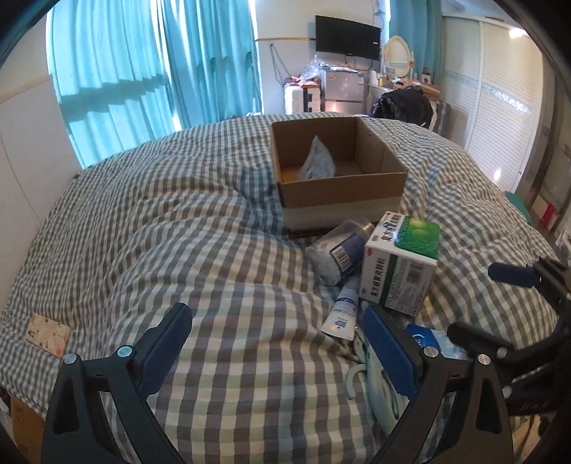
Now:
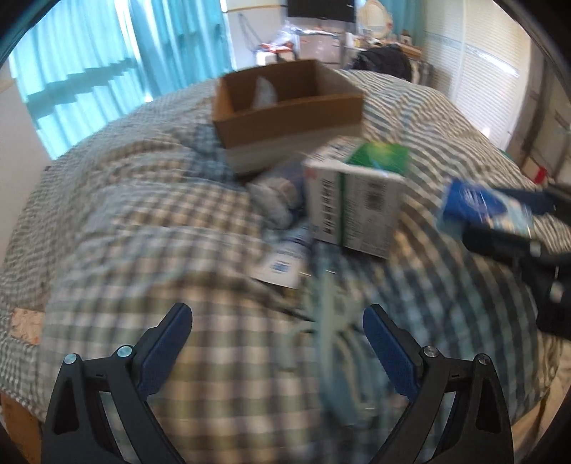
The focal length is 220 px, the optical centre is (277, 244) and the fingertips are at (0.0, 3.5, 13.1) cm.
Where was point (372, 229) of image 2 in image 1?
[408, 296]
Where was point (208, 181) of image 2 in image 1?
[264, 234]
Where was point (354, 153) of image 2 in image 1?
[400, 234]
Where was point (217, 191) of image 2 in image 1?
[276, 247]
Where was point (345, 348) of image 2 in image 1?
[385, 383]
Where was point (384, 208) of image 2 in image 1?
[420, 283]
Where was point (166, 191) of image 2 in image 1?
[232, 243]
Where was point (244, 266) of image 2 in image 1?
[317, 323]
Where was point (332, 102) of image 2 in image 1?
[380, 177]
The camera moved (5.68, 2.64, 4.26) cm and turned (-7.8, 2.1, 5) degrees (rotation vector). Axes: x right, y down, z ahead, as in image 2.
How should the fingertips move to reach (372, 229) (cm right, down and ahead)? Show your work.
In image 1: (408, 296)
Lens distortion: too large to triangulate
Depth by eye ≈ 16.6 cm
Right of the camera ≈ 7.7 cm
Down from the camera ≈ -1.2 cm
Offset = (right, down, depth) - fingertips = (7.7, -1.2, 16.6) - (0.0, 3.5, 13.1) = (7.7, -4.7, 3.5) cm
Between the fingers? no
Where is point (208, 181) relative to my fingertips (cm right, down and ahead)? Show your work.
In image 1: (264, 234)
Lens distortion: too large to triangulate
Depth by eye ≈ 26.5 cm
Right of the camera ≈ -8.9 cm
Down from the camera ≈ -8.1 cm
Offset = (right, down, depth) - fingertips = (-8.9, -8.1, 26.5) - (0.0, 3.5, 13.1) = (-8.9, -11.6, 13.4) cm
Between the fingers? no
